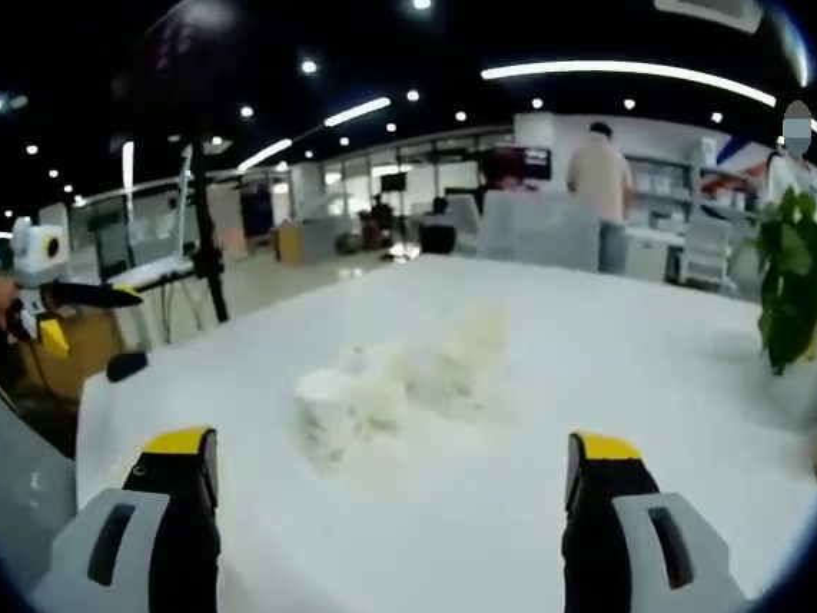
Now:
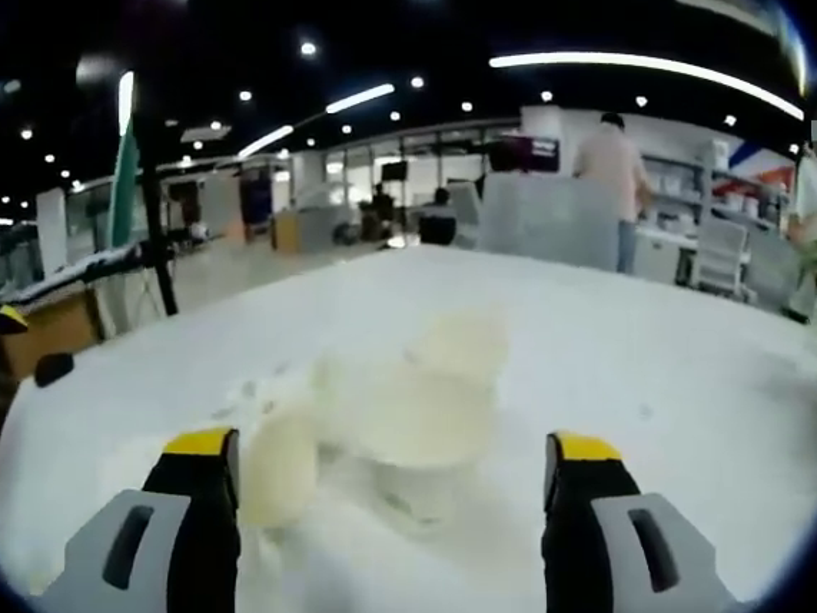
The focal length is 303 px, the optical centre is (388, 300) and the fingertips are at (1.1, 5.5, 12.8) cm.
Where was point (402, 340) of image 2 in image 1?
[418, 341]
